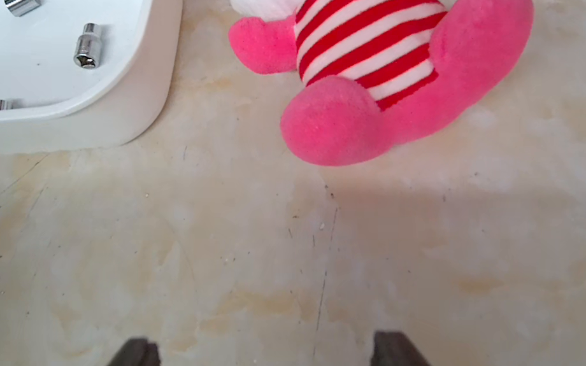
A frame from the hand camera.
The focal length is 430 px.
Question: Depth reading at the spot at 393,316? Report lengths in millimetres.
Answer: 218 millimetres

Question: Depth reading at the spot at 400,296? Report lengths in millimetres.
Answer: 221 millimetres

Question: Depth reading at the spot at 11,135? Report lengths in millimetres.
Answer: 235 millimetres

